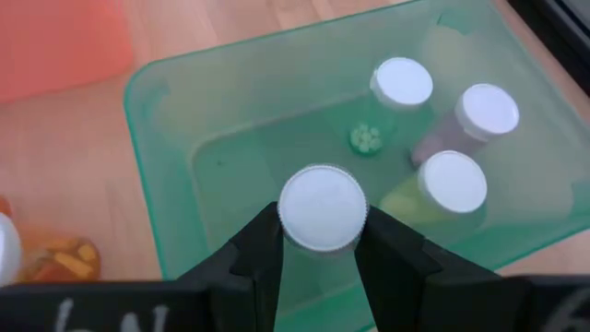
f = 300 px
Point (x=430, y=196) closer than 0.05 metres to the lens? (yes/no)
No

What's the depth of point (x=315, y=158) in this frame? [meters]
0.191 metres

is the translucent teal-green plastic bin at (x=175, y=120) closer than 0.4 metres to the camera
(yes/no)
Yes

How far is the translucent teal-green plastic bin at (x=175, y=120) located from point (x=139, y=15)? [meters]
0.099 metres

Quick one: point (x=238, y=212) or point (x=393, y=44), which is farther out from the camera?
Point (x=393, y=44)

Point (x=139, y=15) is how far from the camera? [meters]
0.223 metres

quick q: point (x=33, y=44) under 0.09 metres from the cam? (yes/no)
No

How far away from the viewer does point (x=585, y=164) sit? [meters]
0.208 metres

